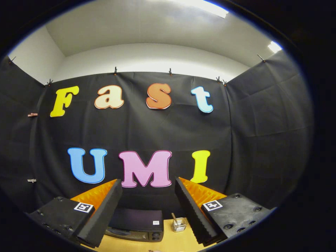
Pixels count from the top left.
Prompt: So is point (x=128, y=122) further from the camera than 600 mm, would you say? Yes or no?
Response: Yes.

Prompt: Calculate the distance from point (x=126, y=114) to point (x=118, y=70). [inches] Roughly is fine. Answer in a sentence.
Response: From point (x=126, y=114) to point (x=118, y=70) it is 26 in.

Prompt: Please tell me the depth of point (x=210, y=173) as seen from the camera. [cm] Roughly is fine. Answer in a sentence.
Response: Measured from the camera, point (x=210, y=173) is 76 cm away.

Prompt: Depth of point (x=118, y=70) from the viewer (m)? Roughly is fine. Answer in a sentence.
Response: Point (x=118, y=70) appears at a camera distance of 0.99 m.

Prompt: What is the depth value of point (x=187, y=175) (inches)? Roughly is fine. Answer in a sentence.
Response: The distance between the lens and point (x=187, y=175) is 28 in.

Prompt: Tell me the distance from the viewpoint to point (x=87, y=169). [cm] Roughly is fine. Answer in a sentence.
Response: The estimated depth of point (x=87, y=169) from the camera is 58 cm.

